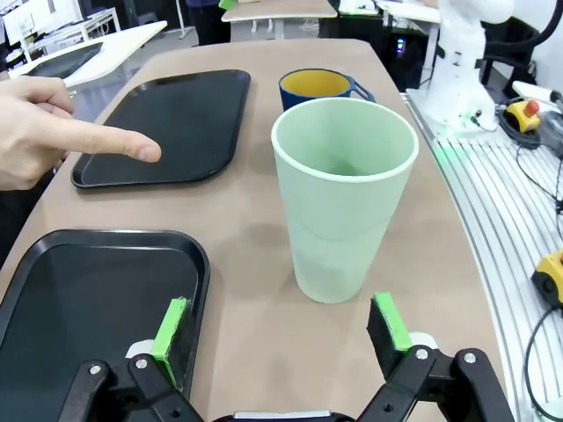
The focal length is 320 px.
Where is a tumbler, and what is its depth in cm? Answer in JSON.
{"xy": [343, 198], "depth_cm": 16.1}
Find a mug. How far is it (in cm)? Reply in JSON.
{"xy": [319, 85], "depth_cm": 35.1}
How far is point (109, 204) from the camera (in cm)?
38.2
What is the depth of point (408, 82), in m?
2.502
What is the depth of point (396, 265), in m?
0.303
